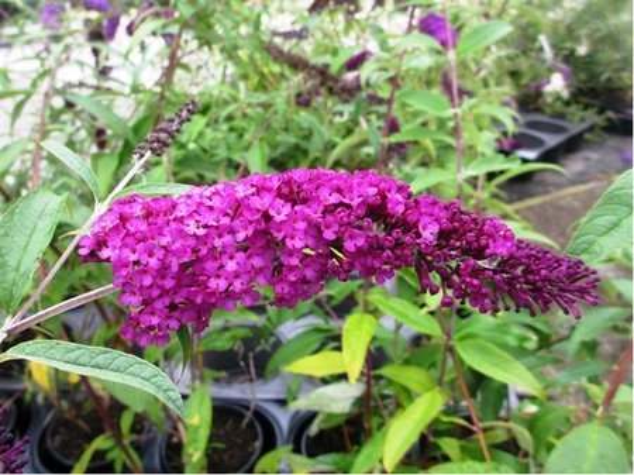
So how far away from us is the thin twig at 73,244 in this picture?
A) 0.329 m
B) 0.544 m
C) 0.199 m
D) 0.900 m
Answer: A
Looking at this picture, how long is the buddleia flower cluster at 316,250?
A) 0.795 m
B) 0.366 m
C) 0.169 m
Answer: C
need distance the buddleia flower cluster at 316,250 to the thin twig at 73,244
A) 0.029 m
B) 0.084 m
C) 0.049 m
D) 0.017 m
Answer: B
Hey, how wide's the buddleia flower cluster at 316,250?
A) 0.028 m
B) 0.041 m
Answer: B
